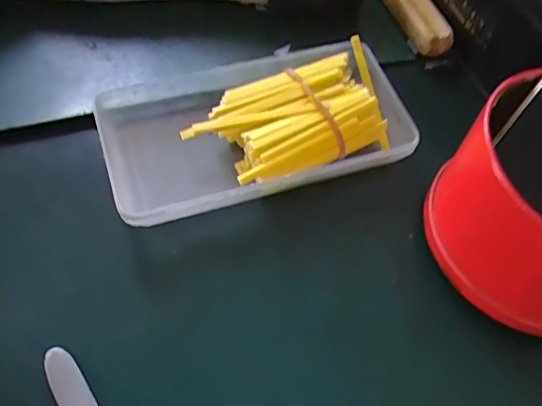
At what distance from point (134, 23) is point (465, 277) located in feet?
0.822

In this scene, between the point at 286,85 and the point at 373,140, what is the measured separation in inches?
2.18

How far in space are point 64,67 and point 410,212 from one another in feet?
0.698

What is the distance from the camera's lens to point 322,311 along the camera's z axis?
0.822 ft

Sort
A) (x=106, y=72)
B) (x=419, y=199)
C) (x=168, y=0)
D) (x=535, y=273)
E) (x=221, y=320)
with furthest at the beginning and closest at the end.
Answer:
(x=168, y=0) > (x=106, y=72) > (x=419, y=199) > (x=221, y=320) > (x=535, y=273)

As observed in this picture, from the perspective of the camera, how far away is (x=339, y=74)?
0.287 meters

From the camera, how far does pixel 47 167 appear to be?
280mm

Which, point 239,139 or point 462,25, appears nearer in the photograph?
point 239,139

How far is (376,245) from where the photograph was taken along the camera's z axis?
10.43 inches

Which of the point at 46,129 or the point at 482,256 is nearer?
the point at 482,256

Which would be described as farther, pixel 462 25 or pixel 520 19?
pixel 462 25

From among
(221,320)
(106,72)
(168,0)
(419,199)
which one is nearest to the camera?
(221,320)

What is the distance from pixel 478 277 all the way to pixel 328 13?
197 millimetres

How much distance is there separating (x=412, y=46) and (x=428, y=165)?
0.098m

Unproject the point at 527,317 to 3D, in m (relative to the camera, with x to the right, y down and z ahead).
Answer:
(0.112, 0.050, 0.231)

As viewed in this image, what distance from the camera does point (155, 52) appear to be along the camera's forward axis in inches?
12.48

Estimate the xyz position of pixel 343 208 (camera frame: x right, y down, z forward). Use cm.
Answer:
(3.7, 0.3, 27.1)

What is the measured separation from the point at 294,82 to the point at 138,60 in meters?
0.097

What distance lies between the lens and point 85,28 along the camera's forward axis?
0.337m

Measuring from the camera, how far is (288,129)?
0.267m

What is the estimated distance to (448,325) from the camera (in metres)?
0.248

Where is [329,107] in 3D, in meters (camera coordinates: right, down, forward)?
(0.030, -0.049, 0.273)

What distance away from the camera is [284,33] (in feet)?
1.133
